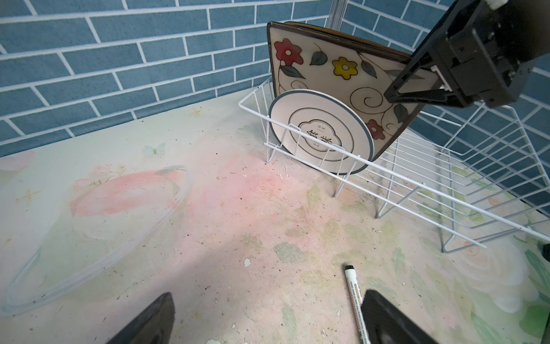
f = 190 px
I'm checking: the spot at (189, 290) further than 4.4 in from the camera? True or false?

True

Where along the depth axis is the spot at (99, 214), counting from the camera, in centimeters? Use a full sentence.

The distance between the lens and the spot at (99, 214) is 30.7 cm.

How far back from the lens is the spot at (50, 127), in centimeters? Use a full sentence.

The range from the camera to the spot at (50, 127) is 38.8 cm.

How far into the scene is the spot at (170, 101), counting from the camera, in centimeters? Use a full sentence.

The camera is separated from the spot at (170, 101) by 49.3 cm.

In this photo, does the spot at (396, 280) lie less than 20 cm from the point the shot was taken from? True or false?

False

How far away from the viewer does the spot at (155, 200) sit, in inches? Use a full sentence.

Along the camera's viewing axis, the spot at (155, 200) is 13.0 in out.

